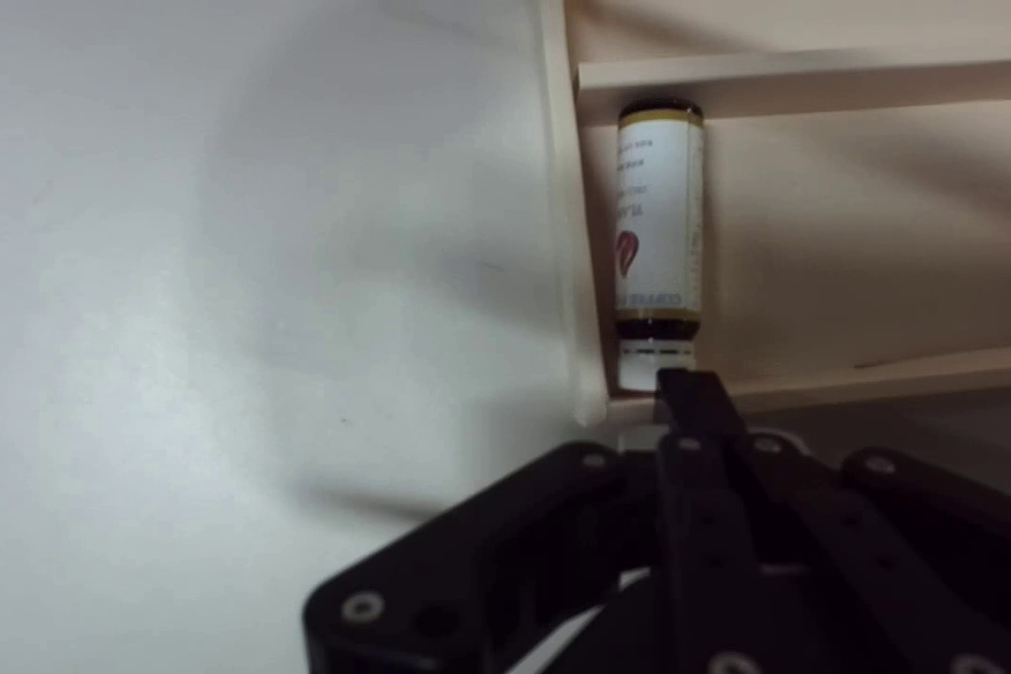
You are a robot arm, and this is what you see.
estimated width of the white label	1 inch
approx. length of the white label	2 inches
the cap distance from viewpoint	7 inches
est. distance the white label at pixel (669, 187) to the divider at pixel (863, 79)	3 inches
